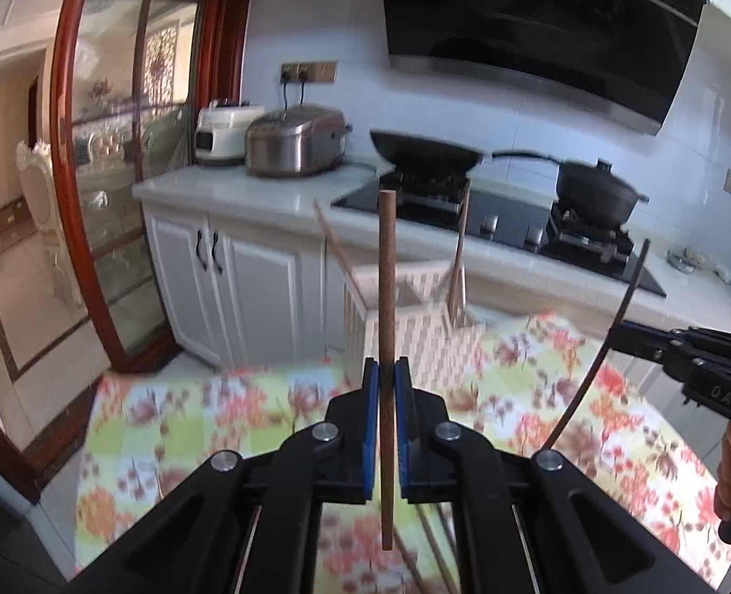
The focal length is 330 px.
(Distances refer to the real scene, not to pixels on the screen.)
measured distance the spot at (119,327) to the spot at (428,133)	1.46 m.
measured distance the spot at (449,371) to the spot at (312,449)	0.33 m.
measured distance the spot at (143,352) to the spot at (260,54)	1.40 m.
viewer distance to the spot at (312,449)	0.07 m.
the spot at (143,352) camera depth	1.21 m.
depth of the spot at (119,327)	1.12 m.
